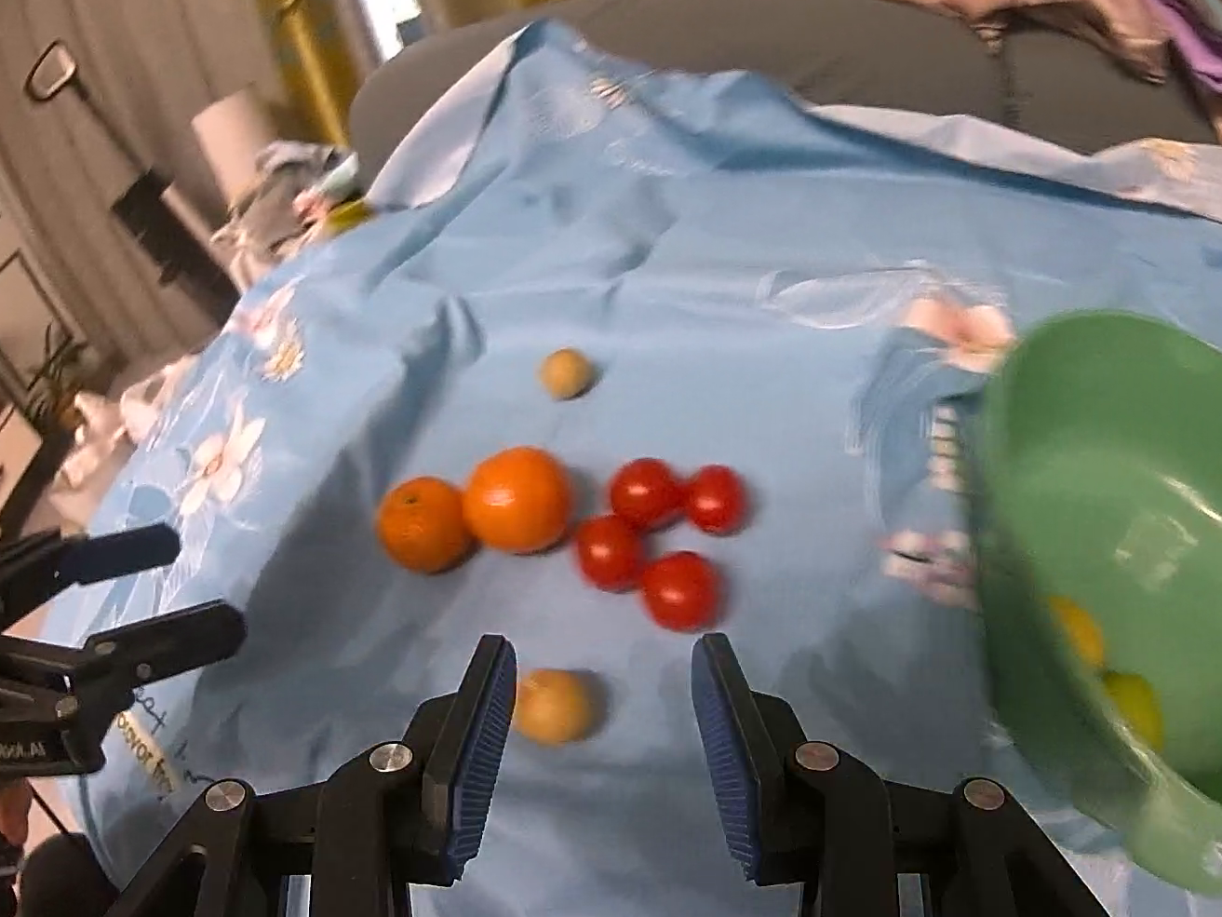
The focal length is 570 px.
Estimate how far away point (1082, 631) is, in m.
0.14
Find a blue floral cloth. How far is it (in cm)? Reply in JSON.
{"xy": [785, 293], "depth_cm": 28.5}
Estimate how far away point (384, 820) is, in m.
0.06
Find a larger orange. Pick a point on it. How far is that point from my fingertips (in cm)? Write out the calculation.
Where the fingertips would meet: pixel (613, 659), depth ≈ 12.9 cm
Larger orange: pixel (516, 499), depth ≈ 22.3 cm
Forward = object depth − fingertip depth = 22.3 − 12.9 = 9.4 cm
Right of the fingertips ≈ -3.8 cm
Down from the fingertips ≈ -3.7 cm
Distance = √(forward² + right² + down²) = √(9.4² + (-3.8)² + (-3.7)²) = 10.8 cm
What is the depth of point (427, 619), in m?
0.23
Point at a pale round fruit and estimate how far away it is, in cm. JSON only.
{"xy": [552, 709], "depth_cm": 17.6}
